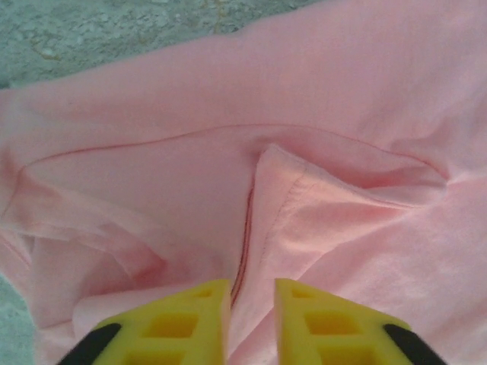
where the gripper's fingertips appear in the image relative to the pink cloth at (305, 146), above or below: below
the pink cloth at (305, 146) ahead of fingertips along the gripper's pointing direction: 66 mm
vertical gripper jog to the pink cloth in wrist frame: up: 27 mm
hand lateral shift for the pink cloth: right: 25 mm
